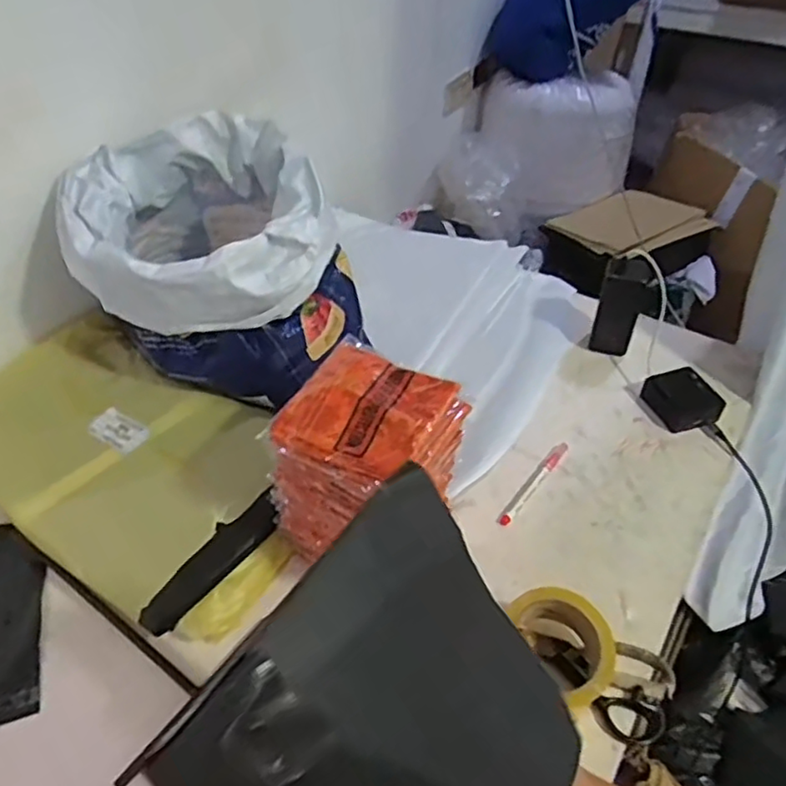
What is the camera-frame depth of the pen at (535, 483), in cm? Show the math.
Opposite edges: (565, 443), (499, 524)
Physical size across the line of sight ~ 12.3 cm
Size in the image = sqrt((565 - 499)**2 + (524 - 443)**2) = 104 px
Focal length ~ 640 px
Distance from the camera = focal length * physical size / size in the image = 640 * 12.3 / 104 = 75.7 cm
